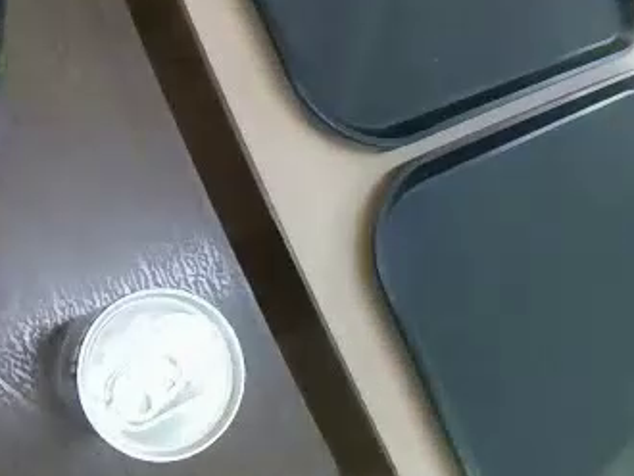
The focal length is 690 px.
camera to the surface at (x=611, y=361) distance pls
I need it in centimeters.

The camera is 46.4 cm from the surface at (x=611, y=361).

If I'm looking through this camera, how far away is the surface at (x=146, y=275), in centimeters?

Looks like 32.1 cm.

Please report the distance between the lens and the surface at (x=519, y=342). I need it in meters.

The surface at (x=519, y=342) sits about 0.422 m away.

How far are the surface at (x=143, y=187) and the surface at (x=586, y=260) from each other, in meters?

Somewhere around 0.307 m.

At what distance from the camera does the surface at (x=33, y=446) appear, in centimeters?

28.5 cm.

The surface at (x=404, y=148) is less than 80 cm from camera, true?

yes

